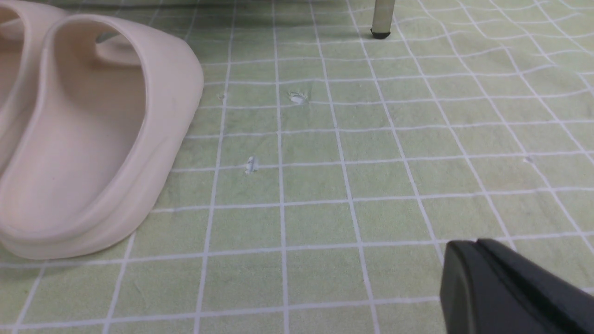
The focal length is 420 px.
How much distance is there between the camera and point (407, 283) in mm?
252

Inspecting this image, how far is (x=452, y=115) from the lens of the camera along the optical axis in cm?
37.6

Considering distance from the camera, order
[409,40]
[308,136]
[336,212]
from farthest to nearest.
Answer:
[409,40] → [308,136] → [336,212]

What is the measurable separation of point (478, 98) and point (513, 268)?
0.345 m

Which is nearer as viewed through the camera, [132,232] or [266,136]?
[132,232]

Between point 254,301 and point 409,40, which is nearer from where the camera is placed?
point 254,301

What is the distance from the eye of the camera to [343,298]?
24.4 cm

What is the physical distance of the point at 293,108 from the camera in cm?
38.6

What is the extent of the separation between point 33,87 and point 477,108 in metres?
0.373

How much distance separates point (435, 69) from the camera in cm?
43.5

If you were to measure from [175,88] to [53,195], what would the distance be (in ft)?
0.387

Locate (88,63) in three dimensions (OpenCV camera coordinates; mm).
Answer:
(-194, -99, 377)

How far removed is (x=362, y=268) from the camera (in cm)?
25.9

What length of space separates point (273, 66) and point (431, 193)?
0.737 feet

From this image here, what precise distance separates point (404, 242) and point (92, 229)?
0.193 m

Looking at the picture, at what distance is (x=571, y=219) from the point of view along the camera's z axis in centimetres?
28.7

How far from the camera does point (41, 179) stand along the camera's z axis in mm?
282

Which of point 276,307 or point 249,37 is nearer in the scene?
point 276,307

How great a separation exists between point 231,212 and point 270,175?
0.045 metres

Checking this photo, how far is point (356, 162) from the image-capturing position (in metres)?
0.331

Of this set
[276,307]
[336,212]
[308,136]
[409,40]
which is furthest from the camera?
[409,40]

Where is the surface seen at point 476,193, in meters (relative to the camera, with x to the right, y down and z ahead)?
(0.123, 0.013, 0.306)

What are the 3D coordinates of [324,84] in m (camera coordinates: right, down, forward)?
(0.018, -0.090, 0.416)
